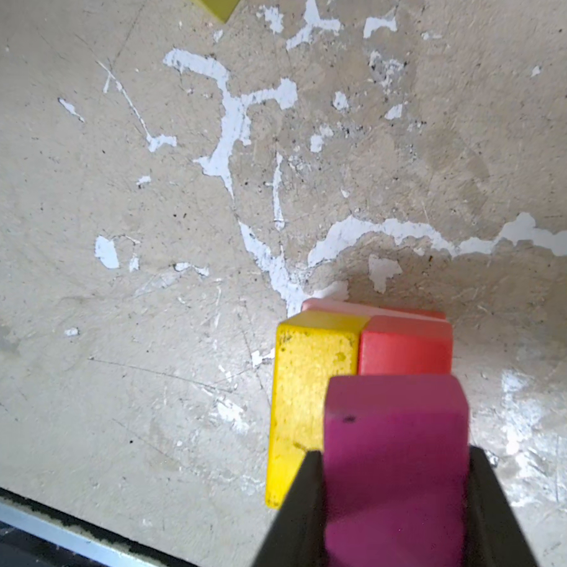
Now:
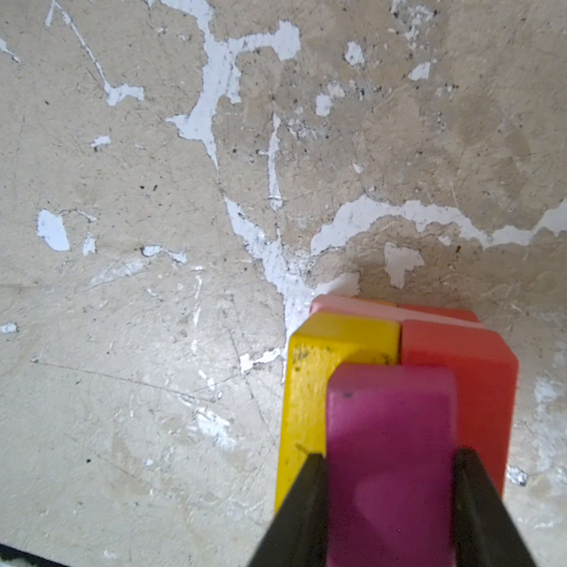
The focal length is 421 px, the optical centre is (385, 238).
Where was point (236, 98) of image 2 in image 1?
[247, 141]
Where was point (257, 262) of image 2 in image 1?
[264, 273]
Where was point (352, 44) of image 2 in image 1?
[338, 93]
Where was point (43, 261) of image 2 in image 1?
[99, 277]
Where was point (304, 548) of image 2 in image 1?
on the gripper
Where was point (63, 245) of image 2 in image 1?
[114, 263]
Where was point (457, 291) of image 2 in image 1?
[431, 295]
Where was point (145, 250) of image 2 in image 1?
[177, 266]
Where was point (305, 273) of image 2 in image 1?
[303, 282]
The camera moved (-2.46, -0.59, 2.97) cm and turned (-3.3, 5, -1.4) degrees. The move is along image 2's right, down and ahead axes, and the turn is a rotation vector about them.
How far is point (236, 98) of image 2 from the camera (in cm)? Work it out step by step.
Match in image 1: (247, 141)
Lens distortion: small, but non-square pixels can throw off triangulation
Estimated depth ≈ 16.5 cm
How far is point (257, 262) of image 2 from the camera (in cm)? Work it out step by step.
Match in image 1: (264, 273)
Lens distortion: small
Corrected for the turn = (264, 273) rotated by (3.3, -5, 1.4) degrees = (223, 246)
Shift in x = 223 - 257 = -34 px
Pixels from centre = 223 - 385 = -162 px
Depth = (focal length * move right - pixels from centre * move ahead) / shift = (421 * (-2.46) - (-162) * 2.97) / (-34) = (-1035.66 - (-481.14)) / (-34) = -554.52 / (-34) = 16.3 cm
